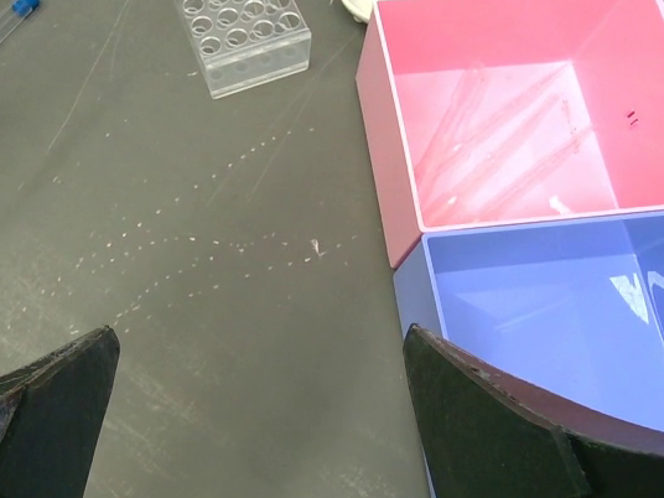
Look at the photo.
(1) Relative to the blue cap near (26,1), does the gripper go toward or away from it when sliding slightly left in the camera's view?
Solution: toward
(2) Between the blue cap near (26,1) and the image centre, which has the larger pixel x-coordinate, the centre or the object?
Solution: the centre
